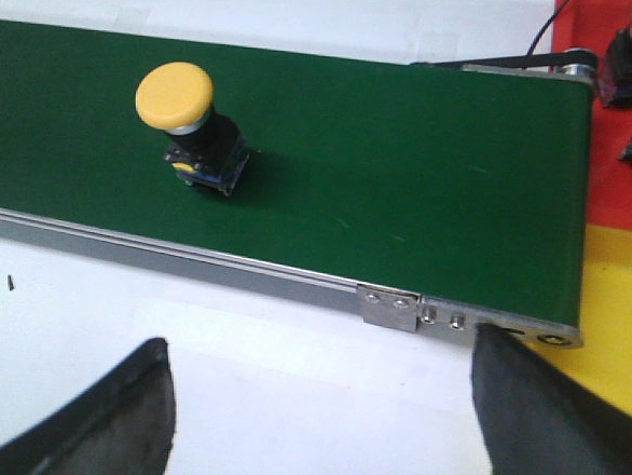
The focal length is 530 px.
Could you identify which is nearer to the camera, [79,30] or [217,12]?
[79,30]

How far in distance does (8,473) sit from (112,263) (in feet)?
1.107

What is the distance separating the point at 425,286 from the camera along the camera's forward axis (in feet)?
0.907

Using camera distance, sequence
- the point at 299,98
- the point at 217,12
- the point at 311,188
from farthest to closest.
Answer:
the point at 217,12, the point at 299,98, the point at 311,188

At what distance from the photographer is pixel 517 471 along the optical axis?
94 millimetres

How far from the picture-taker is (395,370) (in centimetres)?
33.1

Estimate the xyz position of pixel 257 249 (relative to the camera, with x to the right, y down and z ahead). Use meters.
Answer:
(-0.033, 0.007, 0.298)

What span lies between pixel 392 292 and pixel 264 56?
0.182 meters

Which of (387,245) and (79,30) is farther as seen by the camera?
(79,30)

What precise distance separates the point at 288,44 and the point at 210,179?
0.205 metres

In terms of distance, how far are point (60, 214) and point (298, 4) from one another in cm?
27.6

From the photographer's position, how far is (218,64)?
355mm

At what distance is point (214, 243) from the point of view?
0.993ft

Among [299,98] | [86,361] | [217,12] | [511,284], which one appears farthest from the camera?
[217,12]

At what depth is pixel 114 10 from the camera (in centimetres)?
49.5

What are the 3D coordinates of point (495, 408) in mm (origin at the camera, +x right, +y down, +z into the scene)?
(34, 33, 103)

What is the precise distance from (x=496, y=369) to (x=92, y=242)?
1.171 ft

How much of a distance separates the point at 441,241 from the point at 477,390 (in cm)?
17.9

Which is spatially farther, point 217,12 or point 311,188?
point 217,12

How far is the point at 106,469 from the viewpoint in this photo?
8.2cm

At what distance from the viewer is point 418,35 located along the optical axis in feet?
1.422

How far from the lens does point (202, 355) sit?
1.153 feet

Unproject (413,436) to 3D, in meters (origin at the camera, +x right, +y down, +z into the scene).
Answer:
(0.057, 0.116, 0.314)
